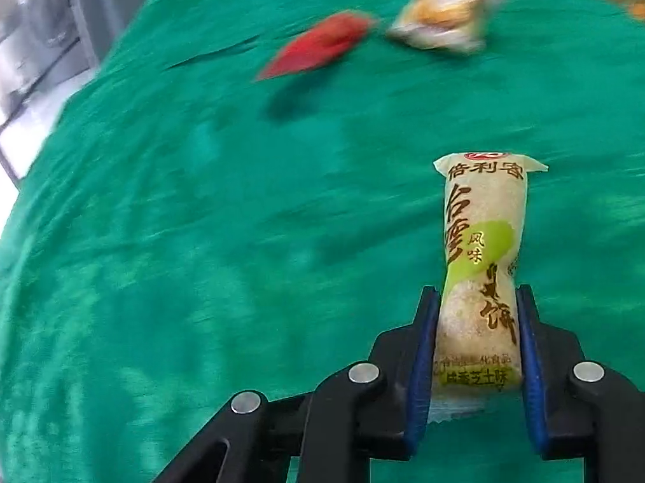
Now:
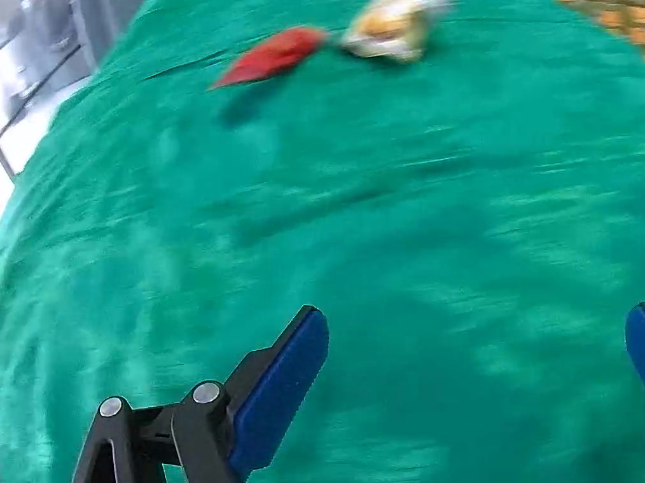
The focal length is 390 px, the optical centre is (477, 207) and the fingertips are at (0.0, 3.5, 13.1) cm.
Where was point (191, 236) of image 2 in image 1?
[258, 253]
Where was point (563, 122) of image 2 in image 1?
[640, 122]
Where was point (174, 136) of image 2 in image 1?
[213, 132]
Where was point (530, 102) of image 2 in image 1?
[605, 100]
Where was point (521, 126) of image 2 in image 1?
[605, 126]
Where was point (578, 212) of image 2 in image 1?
out of view
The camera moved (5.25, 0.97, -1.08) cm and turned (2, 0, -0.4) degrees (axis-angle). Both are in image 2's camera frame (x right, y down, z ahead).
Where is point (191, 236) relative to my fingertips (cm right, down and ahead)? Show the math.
Same point in image 1: (258, 253)
Lens distortion: too large to triangulate
Depth ≈ 16.5 cm
Right of the camera ≈ -15.1 cm
Down from the camera ≈ 1.5 cm
Offset = (right, down, depth) - fingertips = (-15.1, 1.5, 16.5) - (0.0, 3.5, 13.1) = (-15.1, -2.0, 3.4) cm
Would closing now pinch that exact spot? no
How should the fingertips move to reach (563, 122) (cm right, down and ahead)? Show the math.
Same point in image 1: (640, 122)
Lens distortion: too large to triangulate
Depth ≈ 25.8 cm
Right of the camera ≈ 5.9 cm
Down from the camera ≈ -5.8 cm
Offset = (right, down, depth) - fingertips = (5.9, -5.8, 25.8) - (0.0, 3.5, 13.1) = (5.9, -9.3, 12.7) cm
Would closing now pinch that exact spot? no
